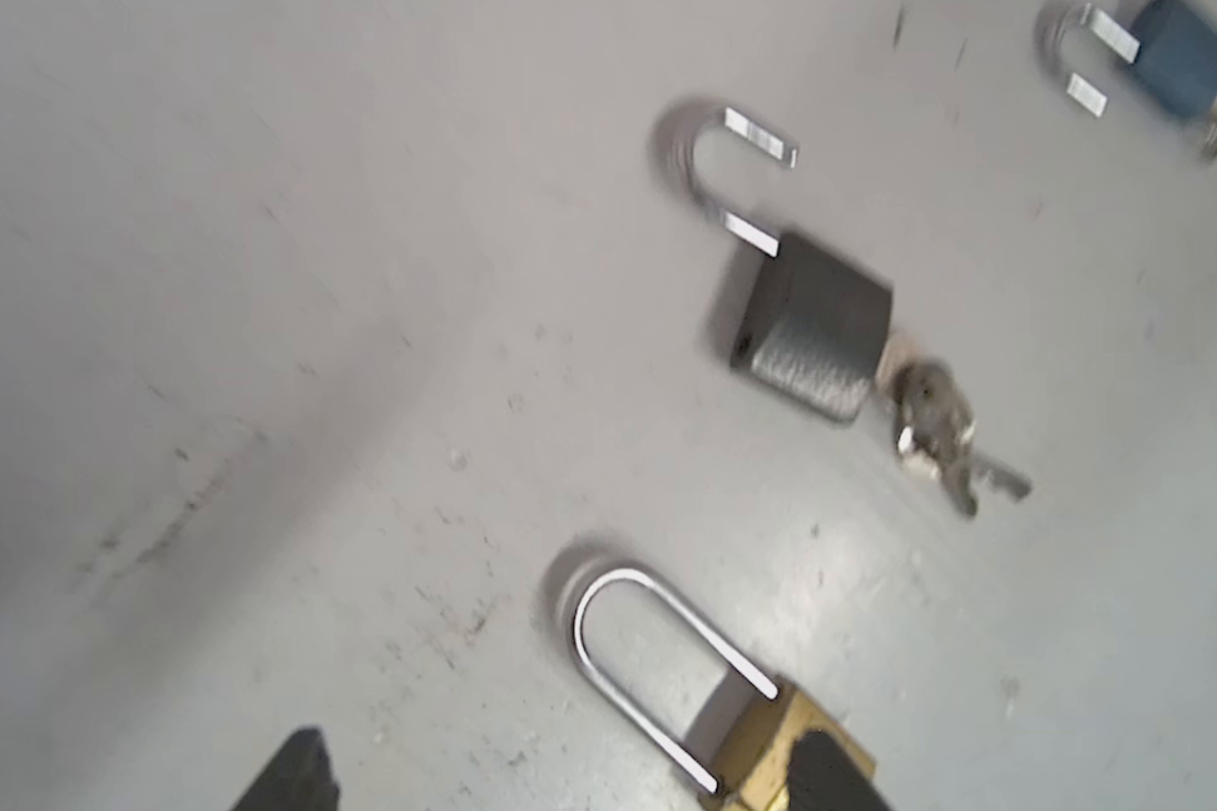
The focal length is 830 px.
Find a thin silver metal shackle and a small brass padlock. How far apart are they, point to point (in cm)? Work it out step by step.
Thin silver metal shackle: at (617, 575), depth ~ 17.0 cm
Small brass padlock: at (742, 790), depth ~ 16.5 cm
Offset in the image plane ~ 4.4 cm
Depth offset = 17.0 - 16.5 = 0.5 cm
Straight-line distance = sqrt(offset in the image plane**2 + depth offset**2) = sqrt(4.4**2 + 0.5**2) = 4.4 cm
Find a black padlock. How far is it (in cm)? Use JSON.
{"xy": [809, 345], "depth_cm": 17.7}
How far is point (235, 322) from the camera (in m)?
0.153
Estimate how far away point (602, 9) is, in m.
0.180
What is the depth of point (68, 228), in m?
0.146
